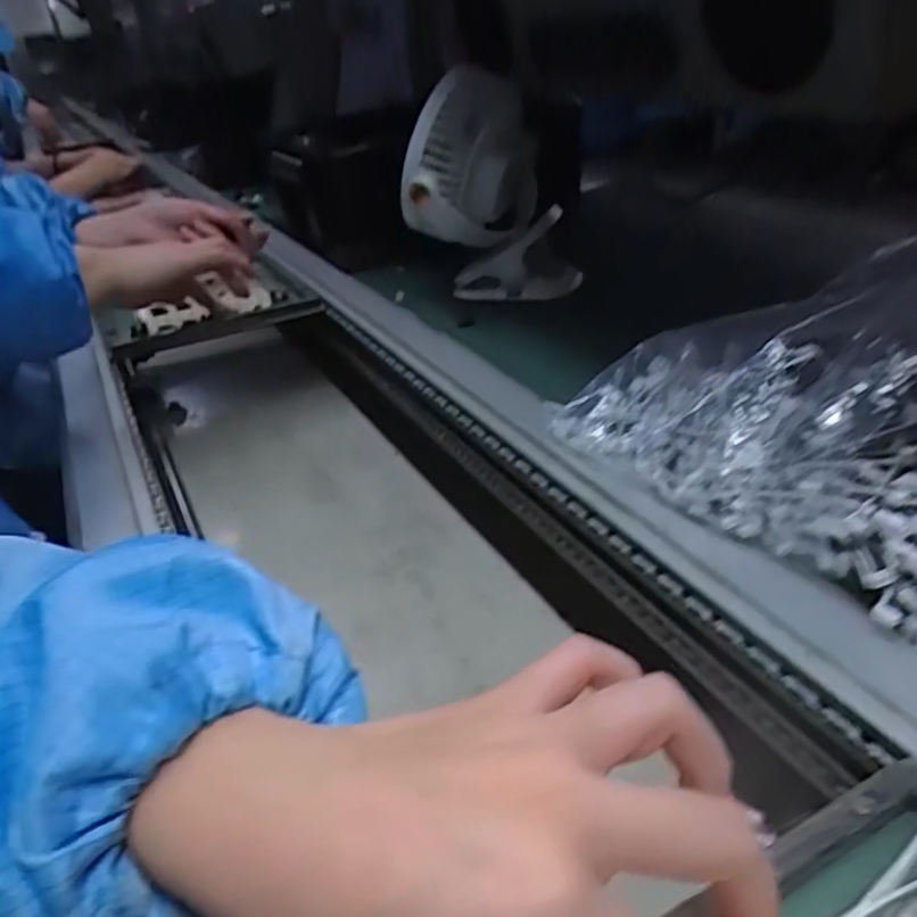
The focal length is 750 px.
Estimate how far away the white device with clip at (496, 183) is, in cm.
69.1
